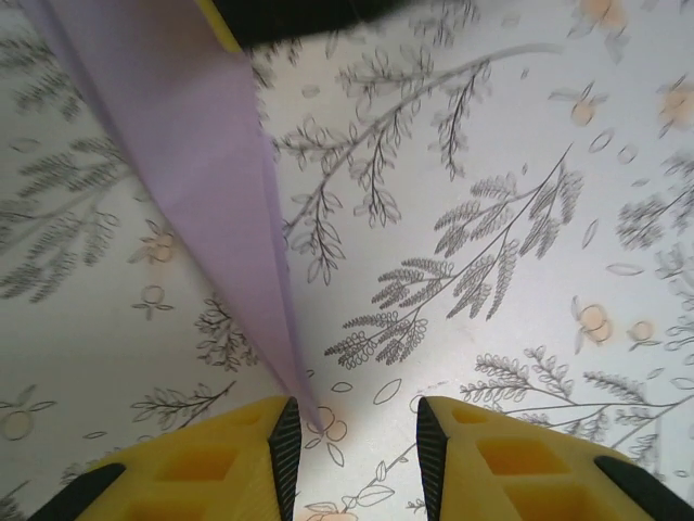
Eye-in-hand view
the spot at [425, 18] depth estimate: 14.5 centimetres
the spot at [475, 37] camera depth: 14.7 centimetres
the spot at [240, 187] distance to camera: 13.3 centimetres
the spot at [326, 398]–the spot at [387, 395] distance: 2.0 centimetres
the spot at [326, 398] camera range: 13.4 centimetres
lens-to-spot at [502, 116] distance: 14.7 centimetres
